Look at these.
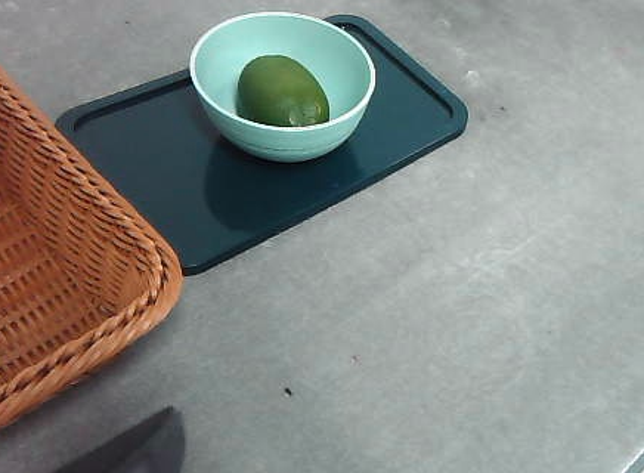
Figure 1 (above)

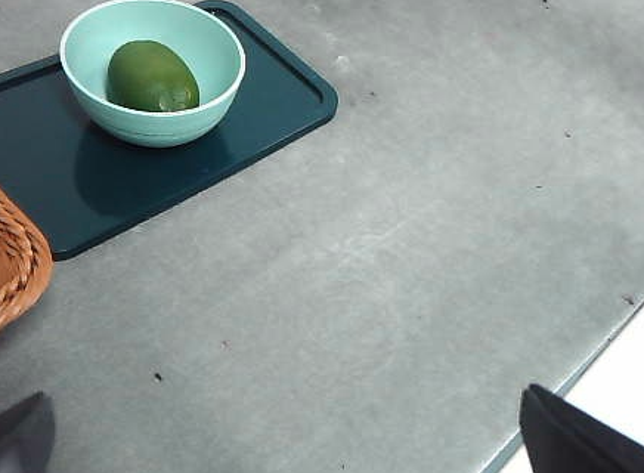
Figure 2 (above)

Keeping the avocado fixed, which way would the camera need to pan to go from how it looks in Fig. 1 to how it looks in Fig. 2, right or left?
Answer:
right
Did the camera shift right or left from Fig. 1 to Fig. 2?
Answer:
right
